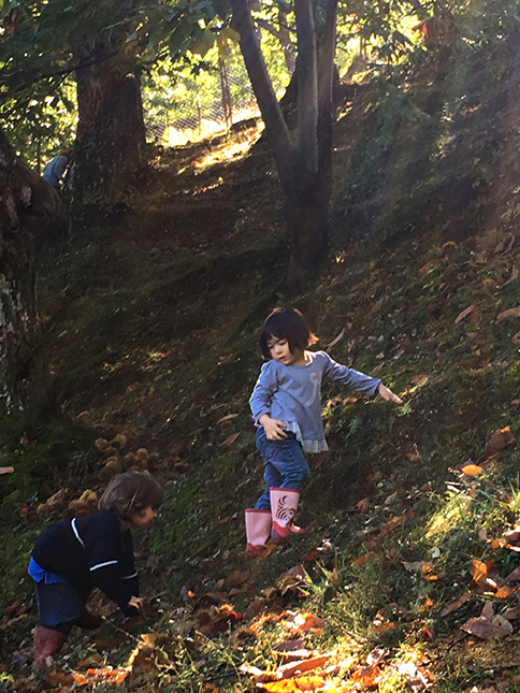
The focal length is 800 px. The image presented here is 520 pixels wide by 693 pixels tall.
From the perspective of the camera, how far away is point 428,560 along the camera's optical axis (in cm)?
382

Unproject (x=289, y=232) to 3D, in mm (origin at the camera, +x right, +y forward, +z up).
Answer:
(380, 10285, 1460)

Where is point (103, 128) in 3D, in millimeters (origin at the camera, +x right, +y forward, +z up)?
(-2654, 13753, 3709)

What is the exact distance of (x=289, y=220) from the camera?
9.96 m

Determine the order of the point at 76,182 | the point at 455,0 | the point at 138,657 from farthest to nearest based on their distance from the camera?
the point at 76,182 → the point at 455,0 → the point at 138,657

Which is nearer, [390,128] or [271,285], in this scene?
[271,285]

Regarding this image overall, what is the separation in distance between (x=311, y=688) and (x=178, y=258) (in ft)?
30.4

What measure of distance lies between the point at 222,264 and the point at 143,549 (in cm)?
544

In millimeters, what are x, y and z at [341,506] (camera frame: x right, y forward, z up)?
(537, 5297, -1057)

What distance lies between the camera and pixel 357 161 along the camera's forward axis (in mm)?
11776

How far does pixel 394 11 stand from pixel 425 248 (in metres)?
3.13

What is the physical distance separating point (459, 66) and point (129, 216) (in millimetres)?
5721

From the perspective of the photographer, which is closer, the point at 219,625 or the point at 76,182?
the point at 219,625

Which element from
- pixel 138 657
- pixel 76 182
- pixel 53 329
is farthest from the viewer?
pixel 76 182

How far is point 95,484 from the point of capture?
7165 millimetres

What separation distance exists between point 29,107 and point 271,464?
26.5 ft

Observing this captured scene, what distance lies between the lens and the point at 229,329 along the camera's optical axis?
376 inches

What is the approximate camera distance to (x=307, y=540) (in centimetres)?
487

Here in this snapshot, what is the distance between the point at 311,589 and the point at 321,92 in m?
6.77

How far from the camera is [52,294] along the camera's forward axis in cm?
1211

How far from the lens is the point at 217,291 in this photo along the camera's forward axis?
416 inches

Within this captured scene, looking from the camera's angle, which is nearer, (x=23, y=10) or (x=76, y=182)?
(x=23, y=10)

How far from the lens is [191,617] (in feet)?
14.4
